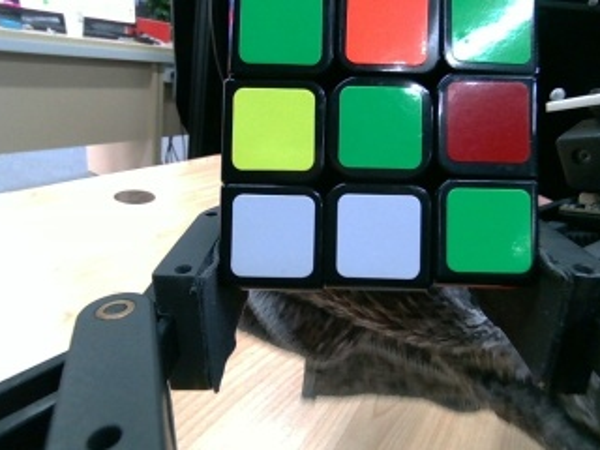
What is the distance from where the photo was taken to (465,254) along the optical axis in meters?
0.072

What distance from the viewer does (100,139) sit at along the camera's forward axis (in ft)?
5.847

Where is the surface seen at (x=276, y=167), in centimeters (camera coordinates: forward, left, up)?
(7.4, 0.4, 1.0)

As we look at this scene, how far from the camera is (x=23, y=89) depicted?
4.846 feet

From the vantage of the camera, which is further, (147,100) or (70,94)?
(147,100)

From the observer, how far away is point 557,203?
197 mm

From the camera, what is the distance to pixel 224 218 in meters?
0.076

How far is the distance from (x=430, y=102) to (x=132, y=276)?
1.138 feet

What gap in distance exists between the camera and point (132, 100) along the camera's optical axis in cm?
182.7

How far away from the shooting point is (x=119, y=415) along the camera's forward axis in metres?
0.048

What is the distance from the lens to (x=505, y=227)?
0.237 feet

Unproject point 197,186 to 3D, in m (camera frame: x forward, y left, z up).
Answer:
(0.591, 0.145, 0.055)

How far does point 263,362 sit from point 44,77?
1.644 metres

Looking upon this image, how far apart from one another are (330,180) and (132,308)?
0.136 ft

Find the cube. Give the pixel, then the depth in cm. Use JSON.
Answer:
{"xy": [381, 141], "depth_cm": 7.3}

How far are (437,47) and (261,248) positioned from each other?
0.158 ft

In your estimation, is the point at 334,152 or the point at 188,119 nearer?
the point at 334,152

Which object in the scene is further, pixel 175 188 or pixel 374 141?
pixel 175 188
